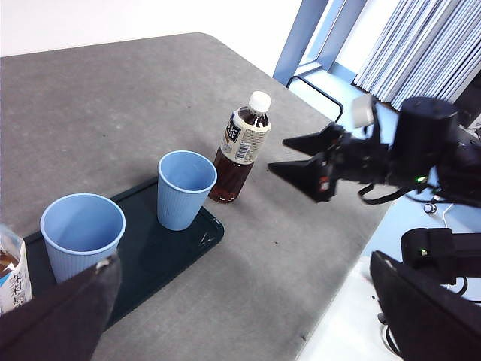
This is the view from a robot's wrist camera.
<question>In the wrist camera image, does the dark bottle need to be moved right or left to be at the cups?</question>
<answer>left</answer>
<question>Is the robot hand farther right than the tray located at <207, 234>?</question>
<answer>yes</answer>
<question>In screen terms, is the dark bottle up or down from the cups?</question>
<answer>up</answer>
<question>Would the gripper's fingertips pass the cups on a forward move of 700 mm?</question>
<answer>yes</answer>
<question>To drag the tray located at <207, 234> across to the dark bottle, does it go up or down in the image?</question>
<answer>up</answer>
